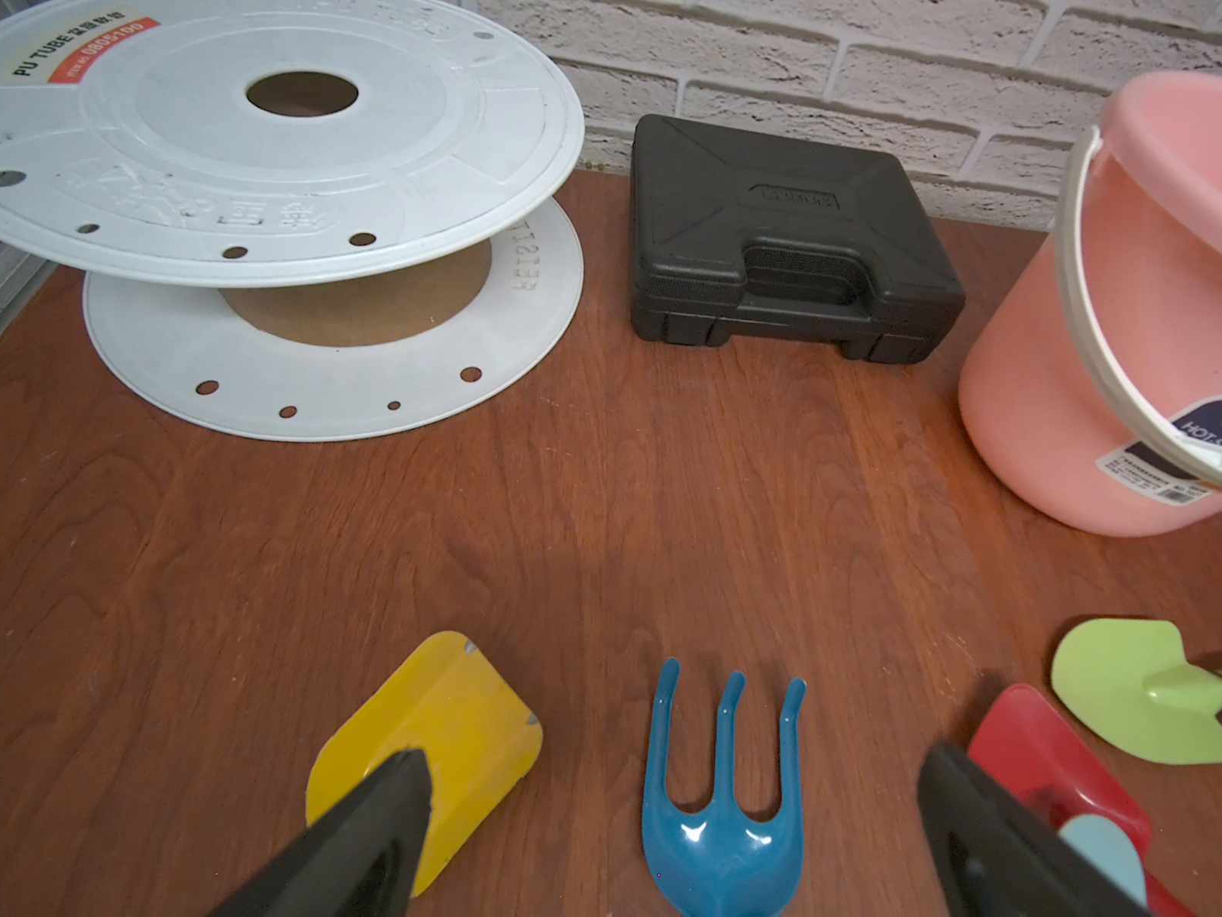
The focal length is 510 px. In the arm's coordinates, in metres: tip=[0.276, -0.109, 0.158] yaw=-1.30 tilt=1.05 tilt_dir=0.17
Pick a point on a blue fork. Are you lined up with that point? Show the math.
Blue fork: pixel (719, 834)
Going straight down, the gripper lands at: (613, 797)
Gap right in the image: about 0.046 m
Gap up in the image: about -0.013 m
Image right, in the arm's axes = (cos(yaw), sin(yaw)) = (cos(-1.30), sin(-1.30)) = (0.267, -0.964)
Image up, in the arm's axes = (-sin(yaw), cos(yaw)) = (0.964, 0.267)
Move = gap right * image right + gap up * image up = 0.046 * (0.267, -0.964) + (-0.013) * (0.964, 0.267) = (0.000, -0.048) m
Goal = tip + move = (0.276, -0.109) + (0.000, -0.048) = (0.276, -0.157) m
Length of the move = sqrt(0.000^2 + (-0.048)^2) = 0.048 m
Lined up (within 0.02 m)? 0.048 >= 0.02, so no
